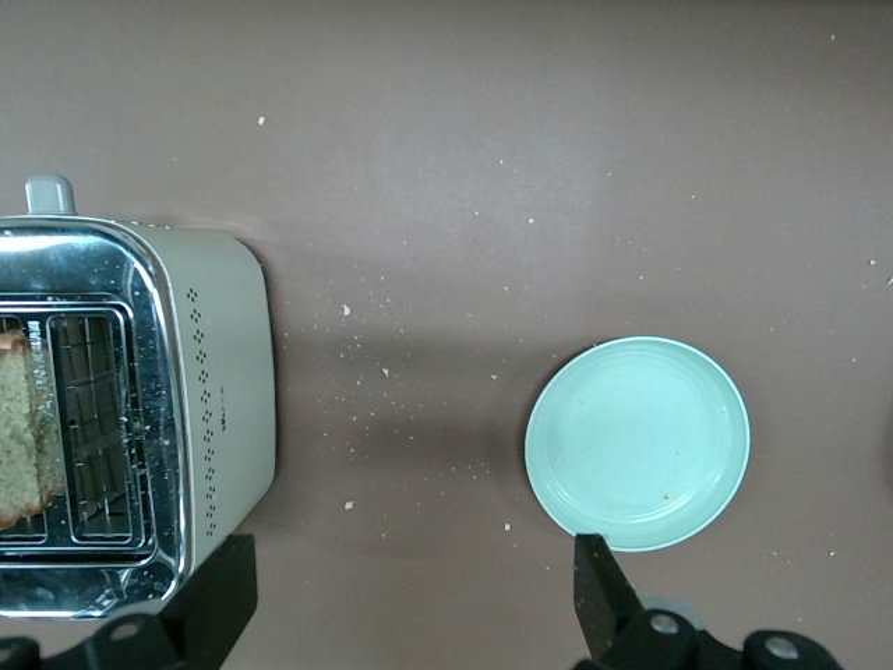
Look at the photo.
Question: Camera distance of the bread slice @ 32,473? No need to be exact.
Answer: ~31 centimetres

Question: What's the distance between the gripper's fingertips and the toaster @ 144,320? No need to be exact.
Answer: ~23 centimetres

Question: How far sideways must you move the gripper to be aligned with the bread slice @ 32,473? No need to be exact.
Answer: left: 23 centimetres

Question: Quick one: is the plate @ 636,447 leftward of the tool tip? True or false?
Answer: false

Question: Tell me the along-axis distance from the gripper's tips to the plate. No need to be exact.
Answer: ~33 centimetres

